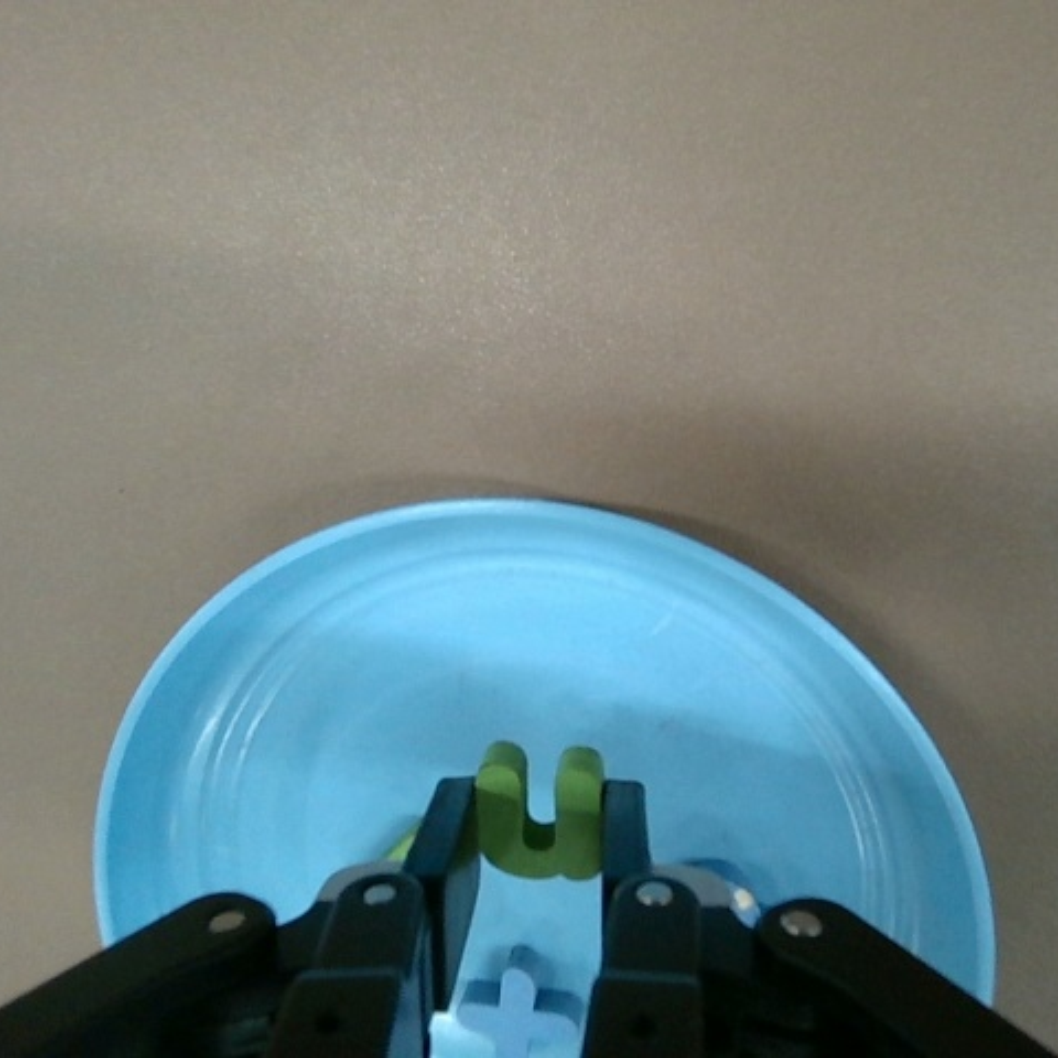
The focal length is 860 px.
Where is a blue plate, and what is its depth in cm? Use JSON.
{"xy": [351, 673], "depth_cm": 19.9}
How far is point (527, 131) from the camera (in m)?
0.176
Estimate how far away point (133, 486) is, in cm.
20.5
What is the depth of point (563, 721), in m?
0.196
